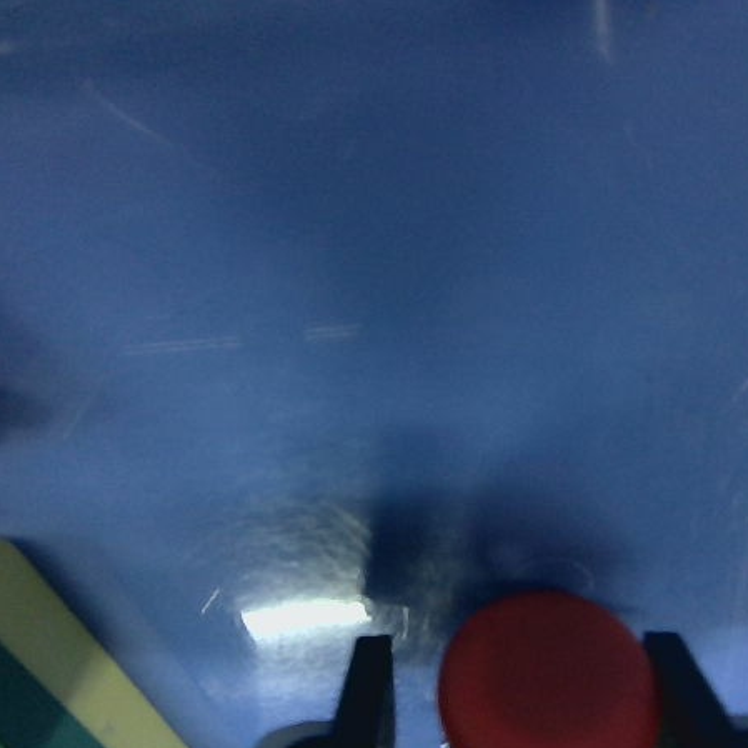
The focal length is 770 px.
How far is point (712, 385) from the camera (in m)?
0.115
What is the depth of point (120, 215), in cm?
9.8
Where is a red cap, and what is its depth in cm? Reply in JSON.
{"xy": [547, 688], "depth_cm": 12.5}
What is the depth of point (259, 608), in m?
0.147
